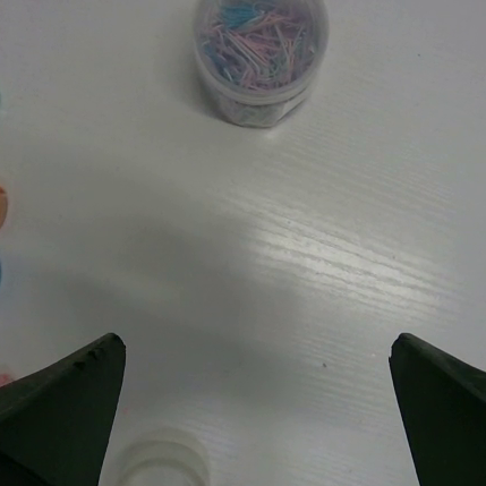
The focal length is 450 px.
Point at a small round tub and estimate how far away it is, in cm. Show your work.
Position in the image: (259, 57)
Edges: (197, 64), (321, 64)
Apparent size = 321 - 197 = 124 px
True size ≈ 5.3 cm
Distance from the camera = focal length · true size / apparent size = 450 · 5.3 / 124 = 19.2 cm
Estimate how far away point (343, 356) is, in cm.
25.3
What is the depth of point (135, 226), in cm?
24.0
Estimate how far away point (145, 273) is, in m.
0.242
